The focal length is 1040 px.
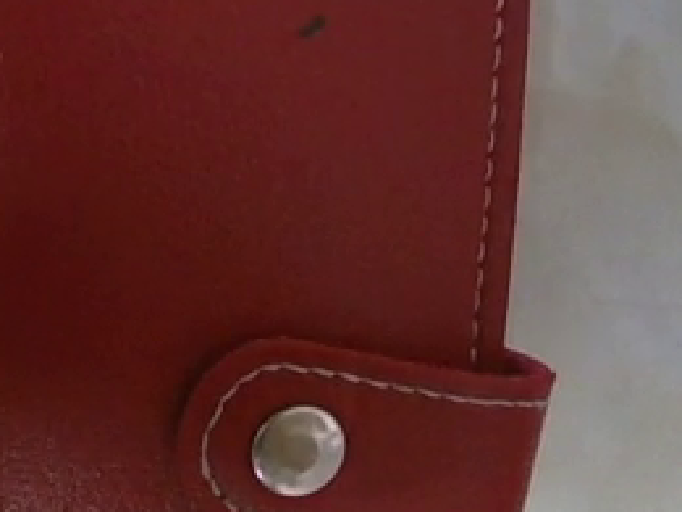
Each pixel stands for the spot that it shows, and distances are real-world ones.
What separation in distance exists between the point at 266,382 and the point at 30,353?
23 mm

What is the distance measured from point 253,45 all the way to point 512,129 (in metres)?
0.029

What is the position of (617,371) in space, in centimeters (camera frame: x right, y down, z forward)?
(3.4, 1.4, 13.5)

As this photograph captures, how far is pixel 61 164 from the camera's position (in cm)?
9.5

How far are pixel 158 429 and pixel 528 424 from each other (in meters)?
0.038

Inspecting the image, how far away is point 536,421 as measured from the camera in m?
0.112

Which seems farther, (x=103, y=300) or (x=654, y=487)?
(x=654, y=487)

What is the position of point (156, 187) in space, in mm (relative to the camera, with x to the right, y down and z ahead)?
(-18, -7, 99)

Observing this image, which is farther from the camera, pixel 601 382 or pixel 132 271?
pixel 601 382

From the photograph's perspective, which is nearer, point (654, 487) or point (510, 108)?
point (510, 108)

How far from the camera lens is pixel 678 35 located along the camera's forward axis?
0.126 metres

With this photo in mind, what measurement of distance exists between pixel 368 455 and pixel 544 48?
0.167ft

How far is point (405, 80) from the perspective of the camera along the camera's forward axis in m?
0.105

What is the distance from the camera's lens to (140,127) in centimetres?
9.7

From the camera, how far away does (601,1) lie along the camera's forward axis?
0.403ft

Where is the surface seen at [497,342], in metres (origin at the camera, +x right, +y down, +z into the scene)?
(0.016, 0.009, 0.113)

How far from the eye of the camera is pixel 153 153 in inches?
3.85

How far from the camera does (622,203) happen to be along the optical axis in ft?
0.426

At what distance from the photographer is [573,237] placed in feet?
0.424

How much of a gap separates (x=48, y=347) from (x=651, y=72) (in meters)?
0.076
